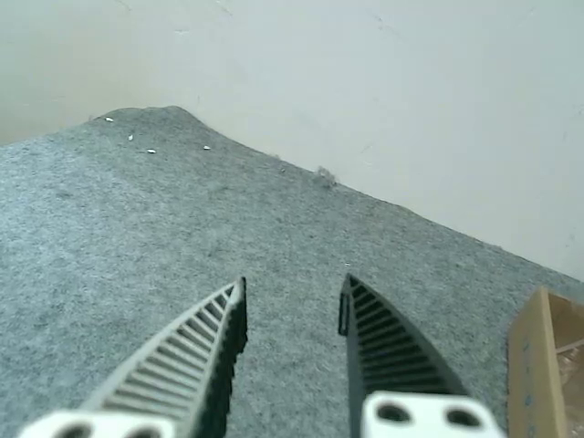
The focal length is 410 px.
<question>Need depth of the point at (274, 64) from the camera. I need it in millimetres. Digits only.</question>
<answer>549</answer>
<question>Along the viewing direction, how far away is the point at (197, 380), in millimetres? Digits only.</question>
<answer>90</answer>
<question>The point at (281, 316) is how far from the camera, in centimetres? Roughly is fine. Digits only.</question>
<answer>36</answer>
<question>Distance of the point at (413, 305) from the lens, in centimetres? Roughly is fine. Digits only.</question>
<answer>40</answer>
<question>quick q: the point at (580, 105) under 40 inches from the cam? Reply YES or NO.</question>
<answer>YES</answer>
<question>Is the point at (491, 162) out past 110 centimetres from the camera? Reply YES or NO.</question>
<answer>NO</answer>
